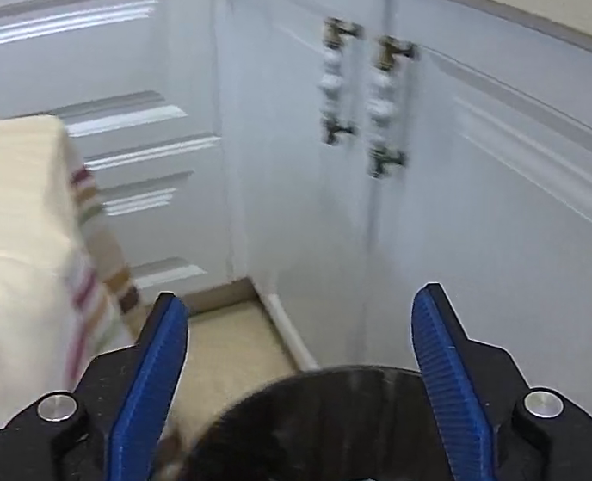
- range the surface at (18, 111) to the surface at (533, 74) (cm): 67.0
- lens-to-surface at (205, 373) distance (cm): 94.0
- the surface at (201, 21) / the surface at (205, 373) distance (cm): 60.8
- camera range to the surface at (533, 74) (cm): 26.9
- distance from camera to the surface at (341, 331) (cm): 65.4
